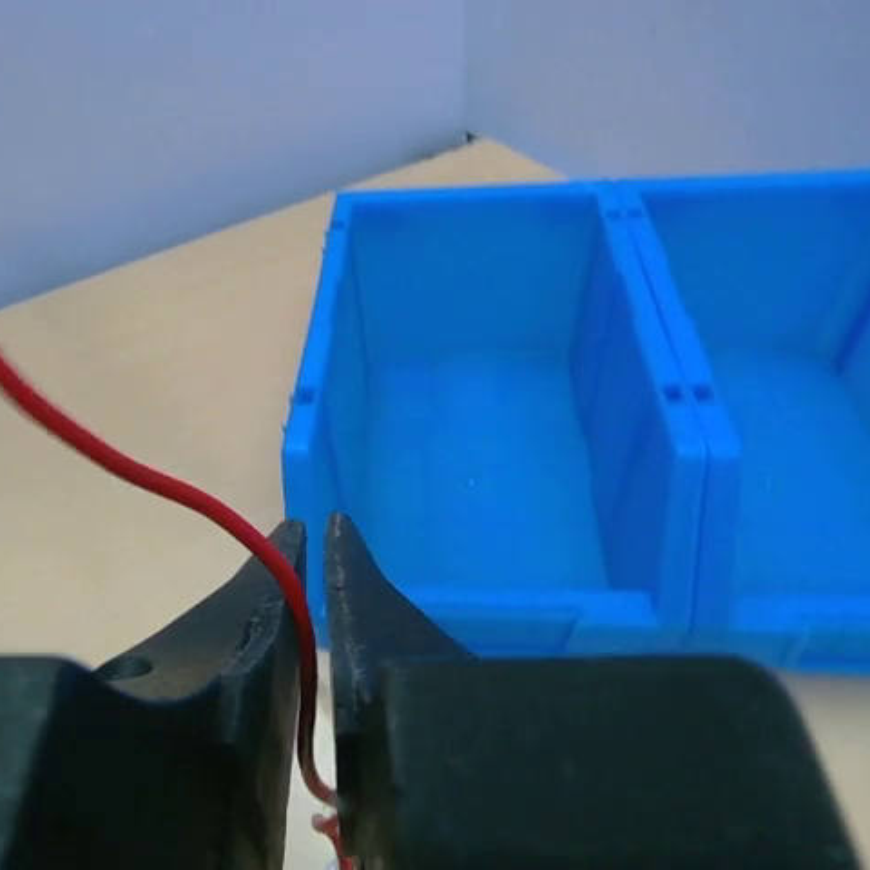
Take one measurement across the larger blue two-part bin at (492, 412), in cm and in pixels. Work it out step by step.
True span ≈ 14.9 cm
Edges: (287, 430), (694, 414)
Span in pixels = √((694 − 287)² + (430 − 414)²) = 407 px
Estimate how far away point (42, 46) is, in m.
0.520
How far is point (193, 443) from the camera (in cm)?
43.2
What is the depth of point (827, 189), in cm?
36.3
